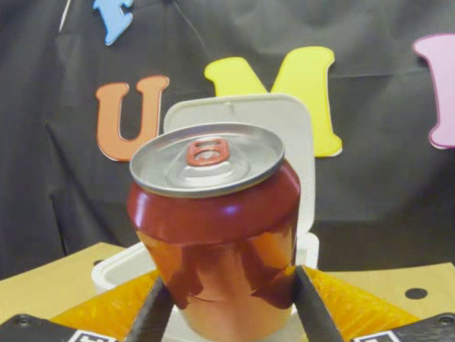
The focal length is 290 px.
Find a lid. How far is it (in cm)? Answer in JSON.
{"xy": [203, 161], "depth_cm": 9.2}
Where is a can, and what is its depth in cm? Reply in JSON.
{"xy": [212, 206], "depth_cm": 8.1}
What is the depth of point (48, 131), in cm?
100.4
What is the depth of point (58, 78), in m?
1.011
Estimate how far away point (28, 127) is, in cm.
92.7
